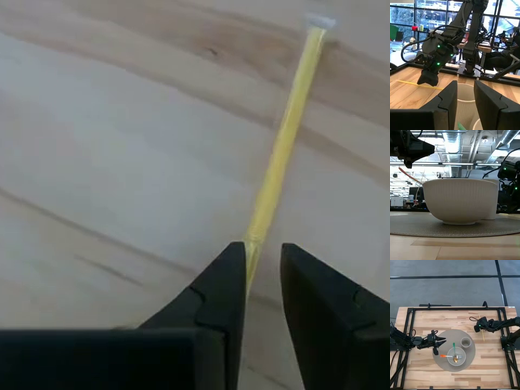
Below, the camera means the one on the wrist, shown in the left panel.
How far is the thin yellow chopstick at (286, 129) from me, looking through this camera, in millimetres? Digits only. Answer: 135
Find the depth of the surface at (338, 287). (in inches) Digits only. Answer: 2.8
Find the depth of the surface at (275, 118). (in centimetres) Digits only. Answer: 13.7
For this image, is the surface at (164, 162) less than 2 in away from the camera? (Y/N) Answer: N.
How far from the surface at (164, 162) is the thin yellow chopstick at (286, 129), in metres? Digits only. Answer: 0.049
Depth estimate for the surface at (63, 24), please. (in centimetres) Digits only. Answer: 15.5
